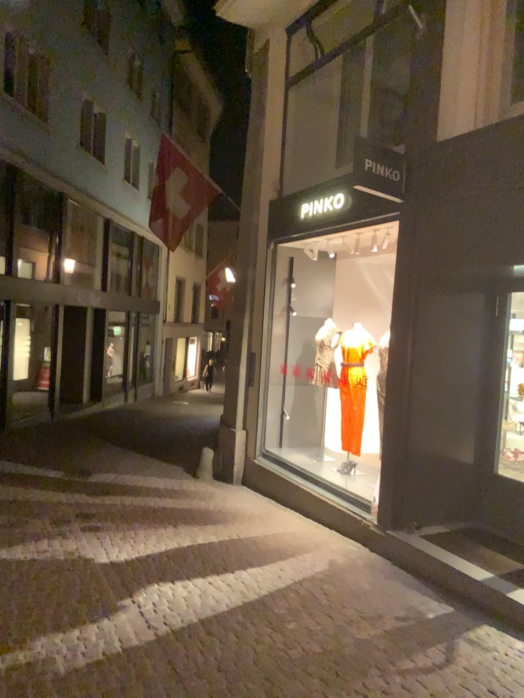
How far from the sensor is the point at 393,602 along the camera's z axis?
4094 millimetres

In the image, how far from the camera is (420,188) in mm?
4941

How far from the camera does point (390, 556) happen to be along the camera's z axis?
16.2ft

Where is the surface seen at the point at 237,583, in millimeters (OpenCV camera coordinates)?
(-176, 1813, 4363)

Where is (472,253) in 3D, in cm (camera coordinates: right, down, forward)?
(162, -67, 447)

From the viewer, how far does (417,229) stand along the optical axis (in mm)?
4961

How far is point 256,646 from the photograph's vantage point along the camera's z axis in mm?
3449

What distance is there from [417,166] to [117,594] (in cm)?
414

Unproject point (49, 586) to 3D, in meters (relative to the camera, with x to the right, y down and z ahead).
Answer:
(-1.54, 1.78, 4.23)

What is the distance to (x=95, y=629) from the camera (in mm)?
3613

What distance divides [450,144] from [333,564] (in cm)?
353

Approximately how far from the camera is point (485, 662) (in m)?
3.30

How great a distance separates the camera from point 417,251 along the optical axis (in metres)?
4.97

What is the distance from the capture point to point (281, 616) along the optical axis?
3852 mm
